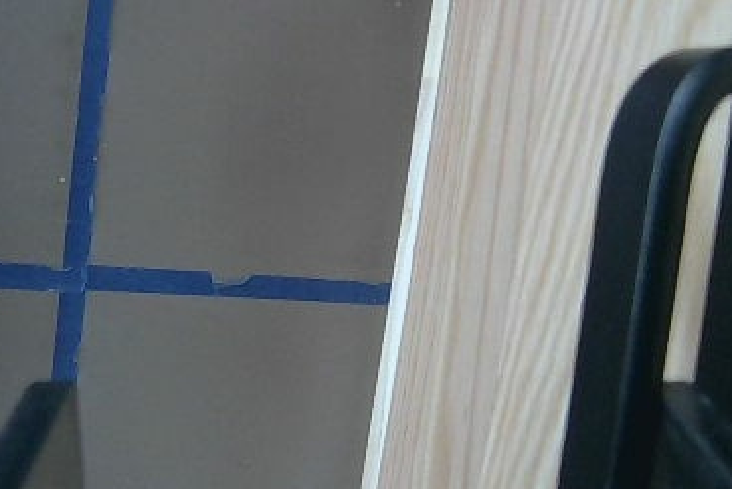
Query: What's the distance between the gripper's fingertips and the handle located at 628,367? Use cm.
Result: The fingertips are 4.7 cm from the handle located at 628,367.
